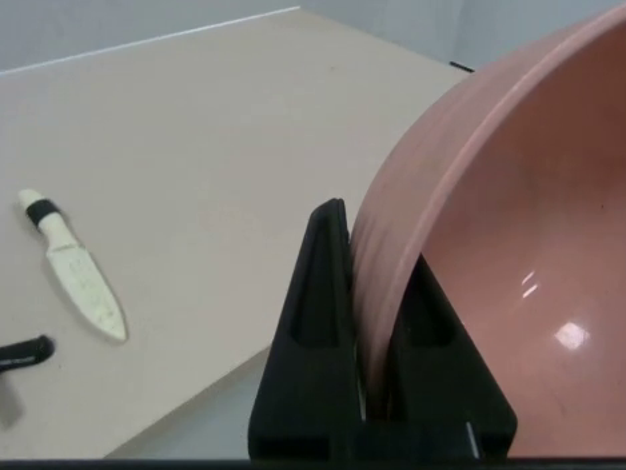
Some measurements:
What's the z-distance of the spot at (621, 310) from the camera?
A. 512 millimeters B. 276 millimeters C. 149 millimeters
C. 149 millimeters
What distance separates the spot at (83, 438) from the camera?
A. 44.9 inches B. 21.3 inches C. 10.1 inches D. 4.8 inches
C. 10.1 inches
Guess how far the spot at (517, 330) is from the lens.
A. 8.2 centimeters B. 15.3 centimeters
B. 15.3 centimeters
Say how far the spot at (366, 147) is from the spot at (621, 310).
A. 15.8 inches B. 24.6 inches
A. 15.8 inches
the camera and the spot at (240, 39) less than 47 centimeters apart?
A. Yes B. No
B. No
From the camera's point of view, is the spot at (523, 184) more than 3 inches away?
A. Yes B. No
A. Yes
